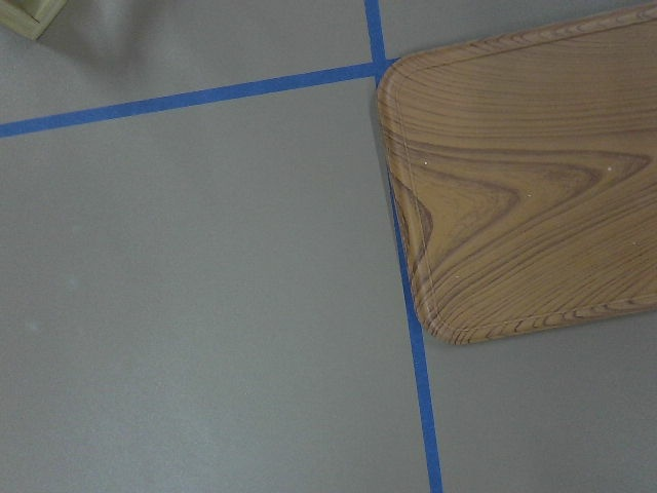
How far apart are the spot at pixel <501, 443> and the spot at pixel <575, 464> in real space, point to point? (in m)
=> 0.060 meters.
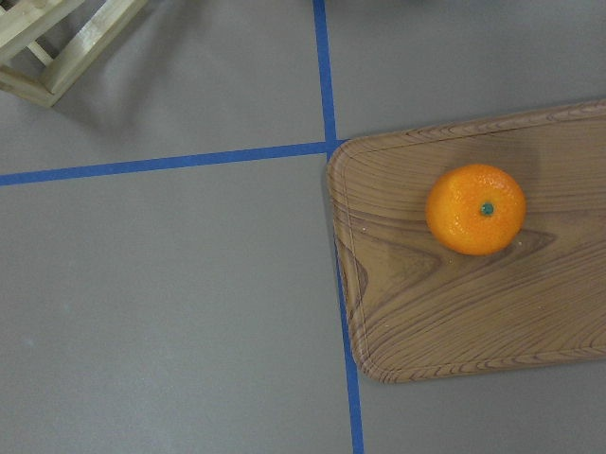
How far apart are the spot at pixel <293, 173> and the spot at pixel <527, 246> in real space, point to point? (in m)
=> 0.210 meters.
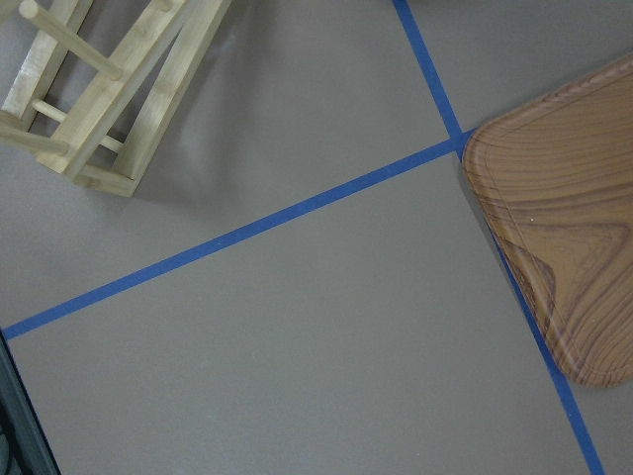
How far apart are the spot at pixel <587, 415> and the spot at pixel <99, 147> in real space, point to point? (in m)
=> 0.433 meters.
